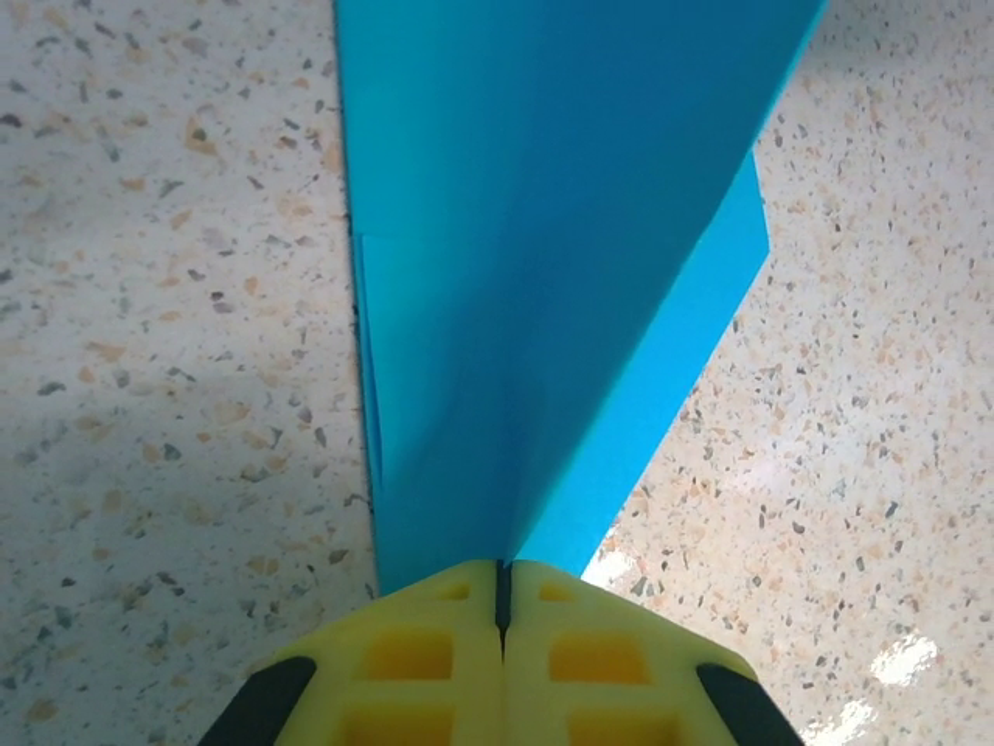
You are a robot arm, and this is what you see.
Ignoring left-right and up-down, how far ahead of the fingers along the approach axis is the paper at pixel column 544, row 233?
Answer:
4.7 centimeters or so.
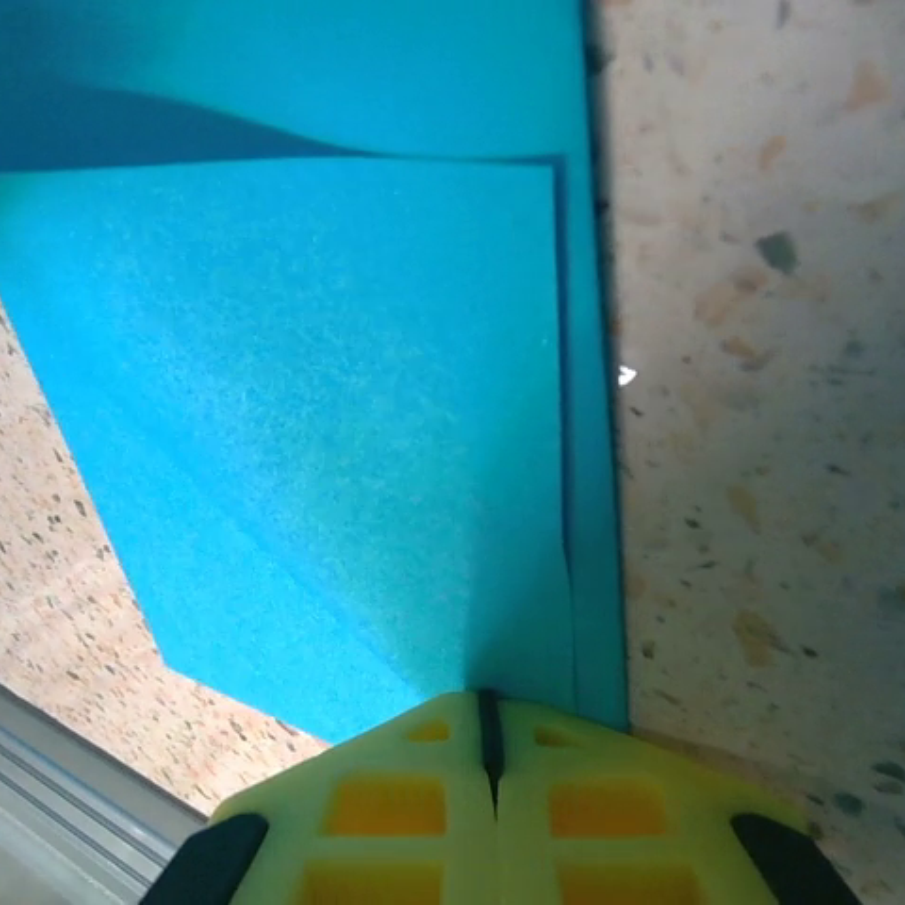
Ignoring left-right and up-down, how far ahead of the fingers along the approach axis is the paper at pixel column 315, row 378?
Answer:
0.6 centimeters or so.
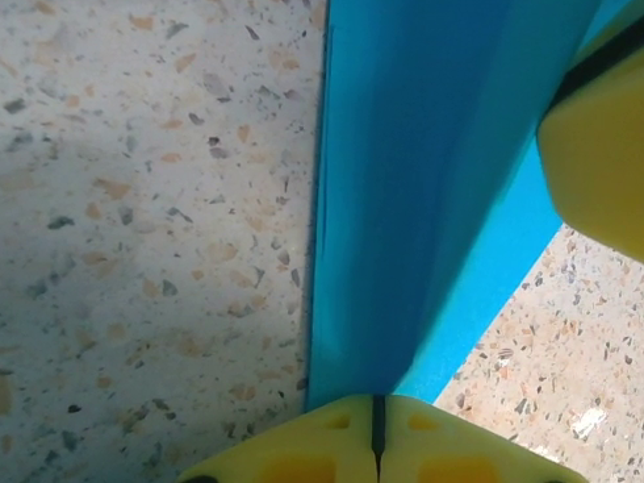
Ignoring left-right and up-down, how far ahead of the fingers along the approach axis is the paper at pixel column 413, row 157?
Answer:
2.6 centimeters or so.
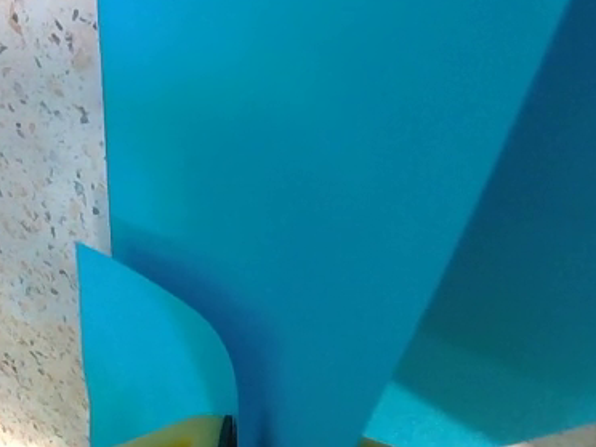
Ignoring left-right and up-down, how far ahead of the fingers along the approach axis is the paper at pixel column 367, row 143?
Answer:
1.5 centimeters or so.
